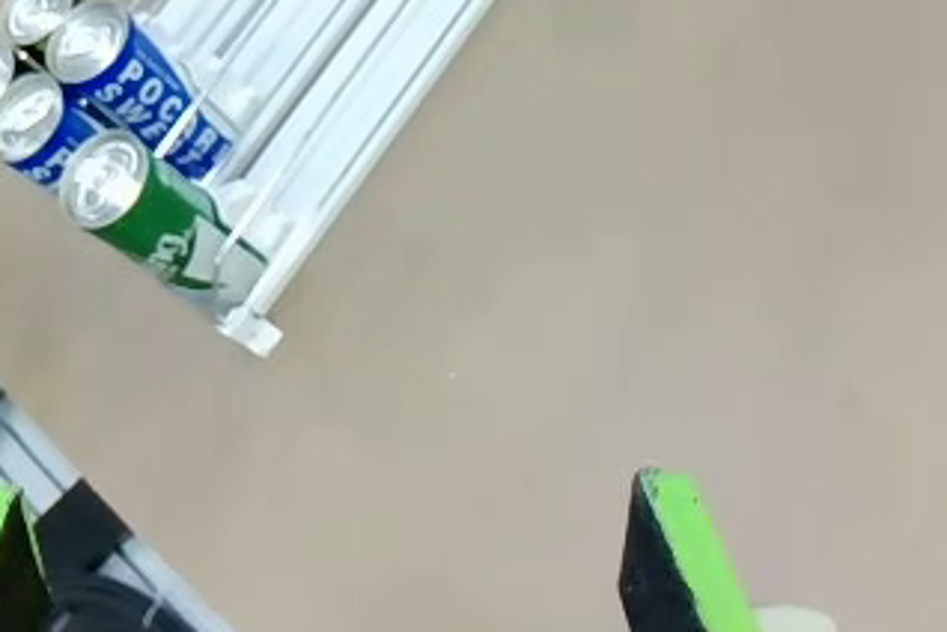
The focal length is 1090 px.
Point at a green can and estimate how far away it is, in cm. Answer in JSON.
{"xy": [120, 192], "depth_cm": 50.9}
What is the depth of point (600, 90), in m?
0.593
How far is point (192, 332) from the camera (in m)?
0.633
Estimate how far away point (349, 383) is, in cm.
58.0
